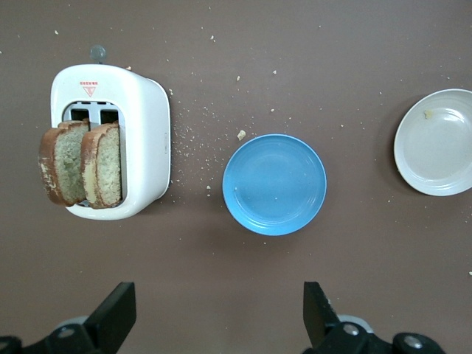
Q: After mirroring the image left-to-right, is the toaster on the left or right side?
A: right
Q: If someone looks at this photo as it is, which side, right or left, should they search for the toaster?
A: left
